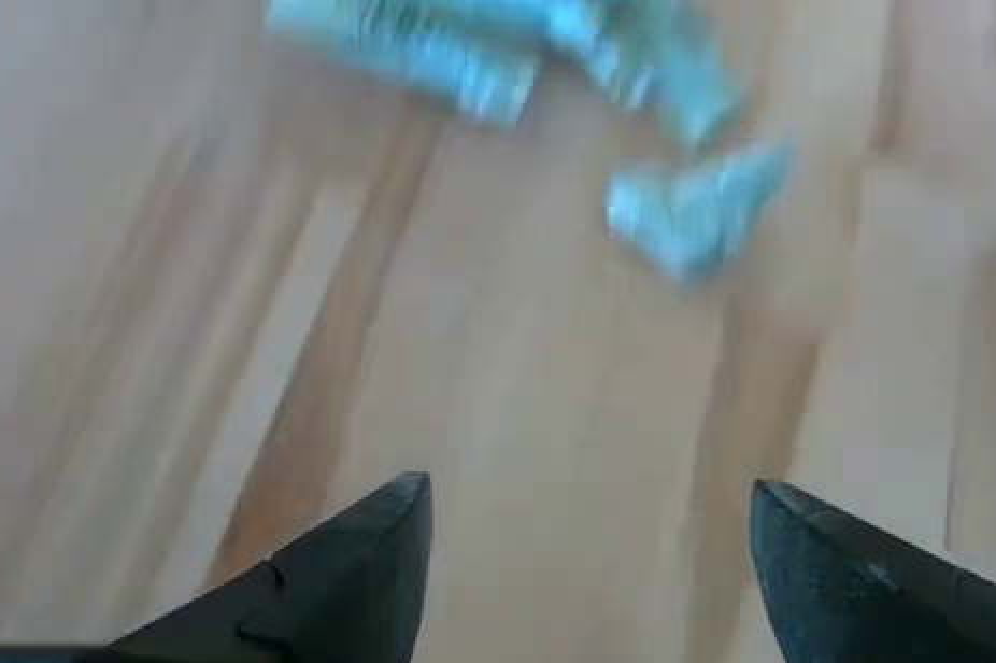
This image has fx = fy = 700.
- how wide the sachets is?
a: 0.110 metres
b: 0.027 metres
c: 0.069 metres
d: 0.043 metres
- b
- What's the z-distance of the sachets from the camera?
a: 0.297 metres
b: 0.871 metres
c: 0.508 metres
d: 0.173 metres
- d
